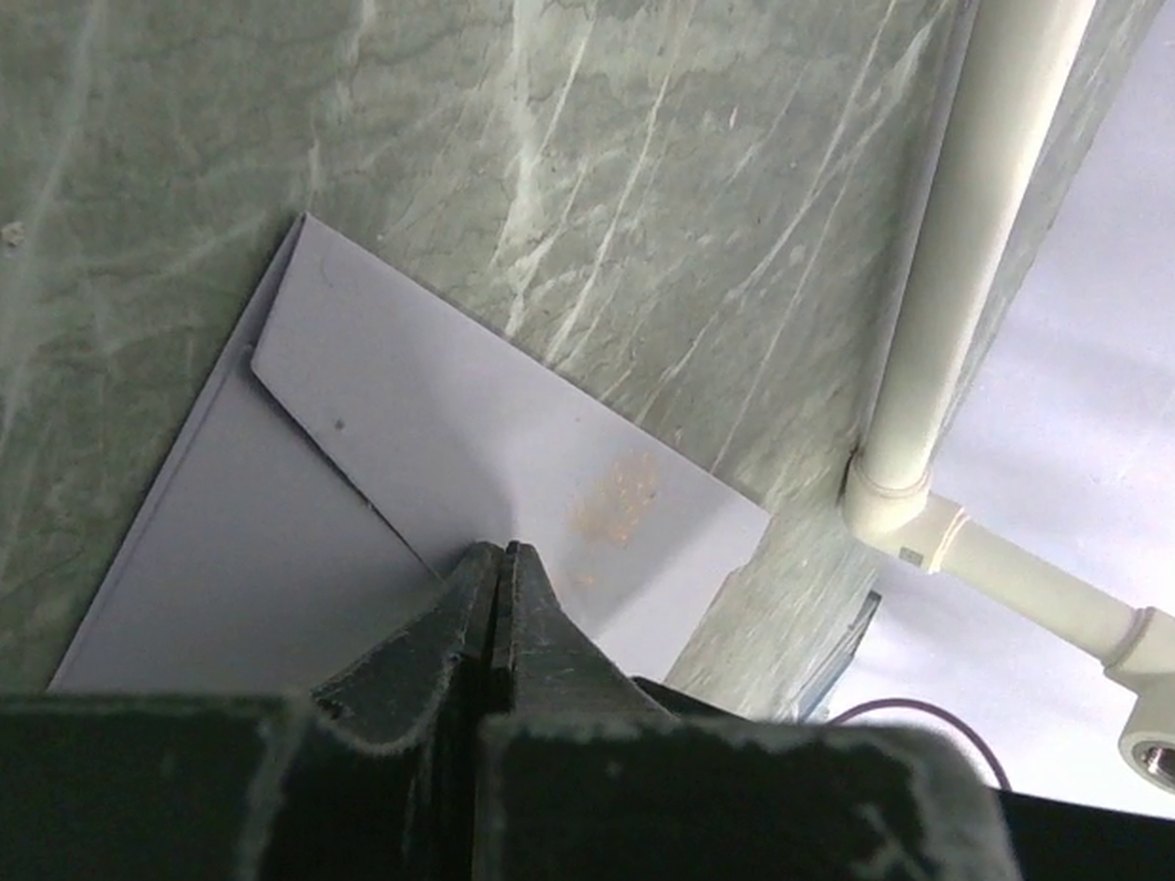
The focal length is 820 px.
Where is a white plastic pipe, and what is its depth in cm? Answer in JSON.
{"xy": [1024, 42], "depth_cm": 20.6}
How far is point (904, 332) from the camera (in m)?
0.288
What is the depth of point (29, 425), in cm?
7.7
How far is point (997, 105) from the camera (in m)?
0.215
